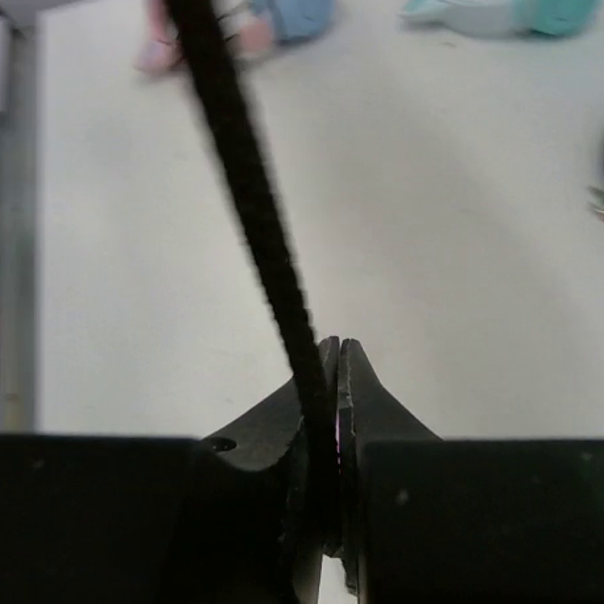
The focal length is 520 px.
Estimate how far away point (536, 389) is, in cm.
33.7
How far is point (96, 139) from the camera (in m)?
0.51
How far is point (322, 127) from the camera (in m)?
0.48
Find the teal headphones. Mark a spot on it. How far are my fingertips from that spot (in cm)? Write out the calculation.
Where the fingertips would meet: pixel (339, 352), depth ~ 14.9 cm
Teal headphones: pixel (550, 3), depth ~ 47.2 cm
Ahead = object depth - fingertip depth = 47.2 - 14.9 = 32.3 cm
Right of the fingertips ~ 18.1 cm
Down from the fingertips ~ -28.6 cm
Distance = sqrt(ahead**2 + right**2 + down**2) = sqrt(32.3**2 + 18.1**2 + (-28.6)**2) = 46.8 cm
